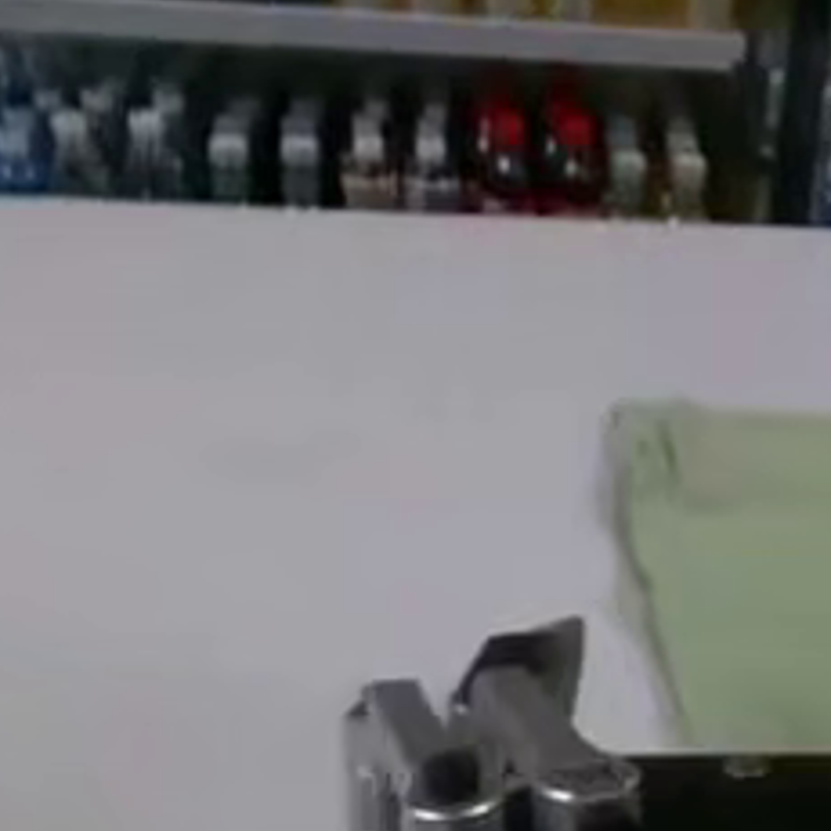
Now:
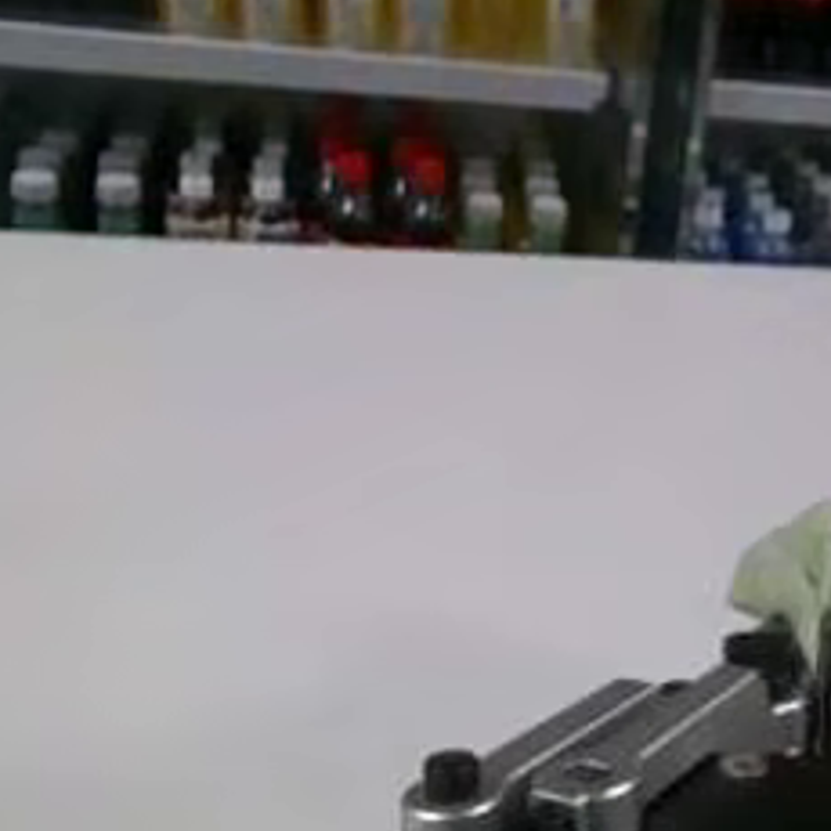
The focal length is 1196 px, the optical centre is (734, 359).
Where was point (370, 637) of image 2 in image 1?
[561, 542]
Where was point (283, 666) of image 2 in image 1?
[495, 562]
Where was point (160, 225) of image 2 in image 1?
[337, 184]
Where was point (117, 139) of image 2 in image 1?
[295, 104]
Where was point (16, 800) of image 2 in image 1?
[308, 652]
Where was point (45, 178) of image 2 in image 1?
[236, 143]
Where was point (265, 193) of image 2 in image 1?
[428, 152]
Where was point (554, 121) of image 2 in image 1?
[695, 80]
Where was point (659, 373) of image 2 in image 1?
[795, 327]
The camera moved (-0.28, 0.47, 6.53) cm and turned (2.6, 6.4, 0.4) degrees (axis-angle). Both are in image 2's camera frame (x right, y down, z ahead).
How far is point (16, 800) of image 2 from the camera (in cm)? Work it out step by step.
Match in image 1: (308, 652)
Lens distortion: too large to triangulate
Depth ≈ 25.5 cm
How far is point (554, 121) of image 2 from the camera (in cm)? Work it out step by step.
Match in image 1: (695, 80)
Lens distortion: small
Without the rotation = (695, 80) rotated by (-2.6, -6.4, -0.4) degrees = (559, 135)
Disparity in y = 135 - 121 = 14 px
Pixels from centre = 135 - 359 = -224 px
Depth = (focal length × move down - pixels from centre × move ahead) / disparity = (1196 × 0.47 - (-224) × 6.53) / 14 = (562.12 - (-1462.72)) / 14 = 2024.84 / 14 = 144.6 cm
